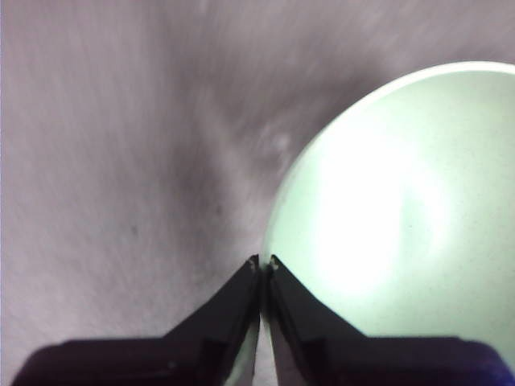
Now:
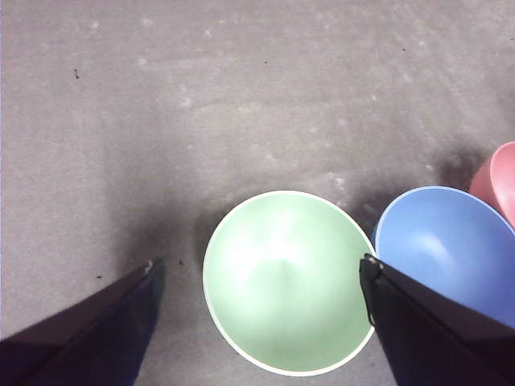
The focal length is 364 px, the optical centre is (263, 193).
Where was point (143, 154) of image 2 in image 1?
[159, 79]
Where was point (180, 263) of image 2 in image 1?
[218, 210]
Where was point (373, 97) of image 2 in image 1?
out of view
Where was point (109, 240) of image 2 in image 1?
[138, 188]
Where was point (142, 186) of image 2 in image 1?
[164, 120]
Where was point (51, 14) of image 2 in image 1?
out of view
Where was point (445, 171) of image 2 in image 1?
out of view
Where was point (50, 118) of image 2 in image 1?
[45, 42]
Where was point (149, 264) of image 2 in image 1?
on the gripper
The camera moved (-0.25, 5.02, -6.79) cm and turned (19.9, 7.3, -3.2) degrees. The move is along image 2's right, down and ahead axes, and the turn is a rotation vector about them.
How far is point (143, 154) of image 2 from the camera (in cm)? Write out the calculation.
Match in image 1: (159, 79)
Lens distortion: small
Corrected for the turn = (159, 79) rotated by (-19.9, -7.3, 3.2) degrees = (116, 200)
Parallax in y = 200 - 154 = 46 px
Pixels from centre = 200 - 193 = 7 px
Depth = (focal length * move down - pixels from centre * move ahead) / parallax = (364 * 5.02 - 7 * (-6.79)) / 46 = (1827.28 - (-47.53)) / 46 = 1874.81 / 46 = 40.8 cm
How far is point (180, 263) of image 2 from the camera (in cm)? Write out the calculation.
Match in image 1: (218, 210)
Lens distortion: small
Corrected for the turn = (218, 210) rotated by (-19.9, -7.3, 3.2) degrees = (159, 342)
Parallax in y = 342 - 263 = 79 px
Pixels from centre = 342 - 193 = 149 px
Depth = (focal length * move down - pixels from centre * move ahead) / parallax = (364 * 5.02 - 149 * (-6.79)) / 79 = (1827.28 - (-1011.71)) / 79 = 2838.99 / 79 = 35.9 cm
